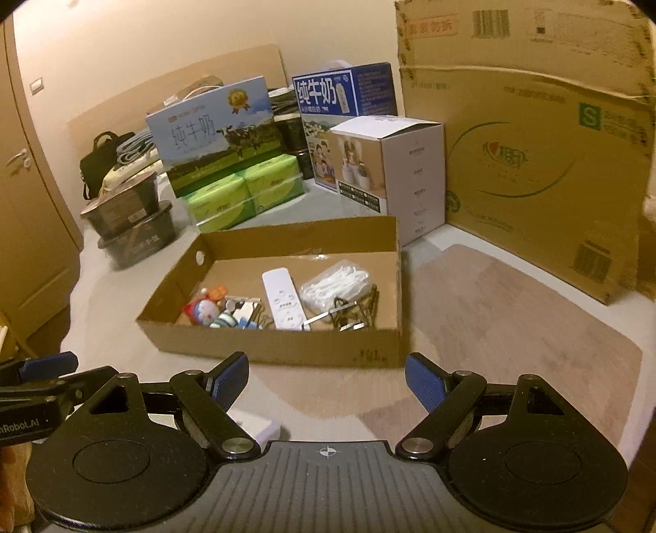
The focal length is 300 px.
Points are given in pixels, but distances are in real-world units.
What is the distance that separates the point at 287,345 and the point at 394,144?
0.284 m

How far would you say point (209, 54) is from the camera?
1.287m

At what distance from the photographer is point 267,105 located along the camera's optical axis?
588mm

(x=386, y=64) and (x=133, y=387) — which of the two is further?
(x=386, y=64)

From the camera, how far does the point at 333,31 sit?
1111 mm

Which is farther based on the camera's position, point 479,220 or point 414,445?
point 479,220

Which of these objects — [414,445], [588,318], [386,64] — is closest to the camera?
[414,445]

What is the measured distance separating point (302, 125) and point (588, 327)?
0.699m

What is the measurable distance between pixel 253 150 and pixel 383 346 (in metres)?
0.542

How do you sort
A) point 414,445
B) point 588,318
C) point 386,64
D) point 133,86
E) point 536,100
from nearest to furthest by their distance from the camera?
1. point 414,445
2. point 536,100
3. point 588,318
4. point 386,64
5. point 133,86

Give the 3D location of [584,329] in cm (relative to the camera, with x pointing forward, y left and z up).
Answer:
(27.7, -31.7, -5.7)

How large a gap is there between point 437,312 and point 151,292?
18.99 inches

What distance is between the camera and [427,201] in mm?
450

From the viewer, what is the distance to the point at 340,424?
273 millimetres

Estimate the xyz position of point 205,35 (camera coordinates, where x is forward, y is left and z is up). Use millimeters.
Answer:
(1213, 698, 1414)

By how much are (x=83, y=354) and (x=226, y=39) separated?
1.792 metres

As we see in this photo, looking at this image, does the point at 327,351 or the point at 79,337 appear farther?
the point at 79,337

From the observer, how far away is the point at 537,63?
21.9cm

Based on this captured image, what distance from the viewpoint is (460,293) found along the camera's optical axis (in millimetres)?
372

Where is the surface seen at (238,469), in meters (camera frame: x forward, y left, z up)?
(0.049, 0.017, -0.036)

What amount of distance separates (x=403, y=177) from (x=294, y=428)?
1.127 feet

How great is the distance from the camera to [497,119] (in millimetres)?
313

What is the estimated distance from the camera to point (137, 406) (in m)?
0.064
